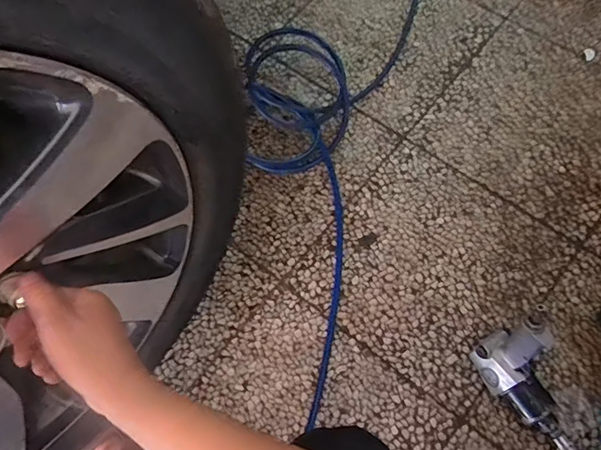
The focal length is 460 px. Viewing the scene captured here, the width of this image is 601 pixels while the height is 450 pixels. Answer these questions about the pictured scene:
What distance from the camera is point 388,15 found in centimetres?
107.3

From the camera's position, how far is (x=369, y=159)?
36.92 inches

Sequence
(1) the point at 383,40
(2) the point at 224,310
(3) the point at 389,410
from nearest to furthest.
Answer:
(3) the point at 389,410 < (2) the point at 224,310 < (1) the point at 383,40

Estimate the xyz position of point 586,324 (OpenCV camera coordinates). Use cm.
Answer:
(49.4, 17.3, 77.8)

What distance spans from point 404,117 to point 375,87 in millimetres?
95

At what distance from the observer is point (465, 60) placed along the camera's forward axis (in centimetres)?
101.9

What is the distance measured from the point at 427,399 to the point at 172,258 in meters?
0.493

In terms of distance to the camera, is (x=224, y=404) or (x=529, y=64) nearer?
(x=224, y=404)

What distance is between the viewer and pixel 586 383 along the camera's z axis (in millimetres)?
734

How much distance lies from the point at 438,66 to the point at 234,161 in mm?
700

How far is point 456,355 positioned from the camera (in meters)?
0.769

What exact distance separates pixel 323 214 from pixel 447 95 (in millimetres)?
369

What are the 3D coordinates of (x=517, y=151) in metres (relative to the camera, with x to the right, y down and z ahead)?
(0.429, -0.141, 0.929)

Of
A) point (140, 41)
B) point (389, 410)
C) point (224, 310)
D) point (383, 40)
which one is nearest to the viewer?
point (140, 41)

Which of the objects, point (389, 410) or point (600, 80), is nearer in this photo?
point (389, 410)

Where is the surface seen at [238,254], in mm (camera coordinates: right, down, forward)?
(-117, 57, 870)

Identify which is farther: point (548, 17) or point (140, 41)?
point (548, 17)

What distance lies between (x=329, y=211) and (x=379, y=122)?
0.746ft

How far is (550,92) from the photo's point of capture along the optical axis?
3.212 ft

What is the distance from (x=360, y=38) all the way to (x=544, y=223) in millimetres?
553

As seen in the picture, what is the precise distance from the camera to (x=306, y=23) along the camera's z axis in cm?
109.7

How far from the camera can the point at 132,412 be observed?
13.00 inches

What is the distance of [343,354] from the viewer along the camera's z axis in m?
0.782
